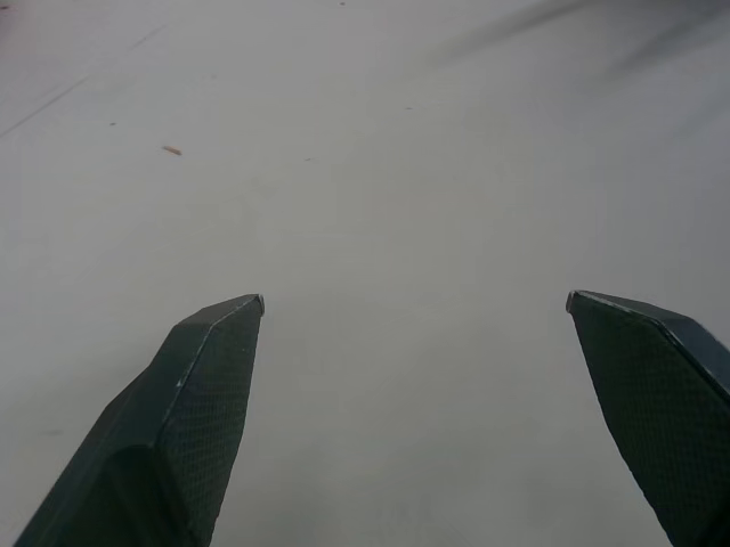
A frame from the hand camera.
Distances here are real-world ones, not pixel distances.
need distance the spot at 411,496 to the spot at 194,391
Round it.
They're about 7cm apart.

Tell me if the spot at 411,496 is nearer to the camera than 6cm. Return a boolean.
False

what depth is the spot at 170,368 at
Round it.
About 6cm from the camera.

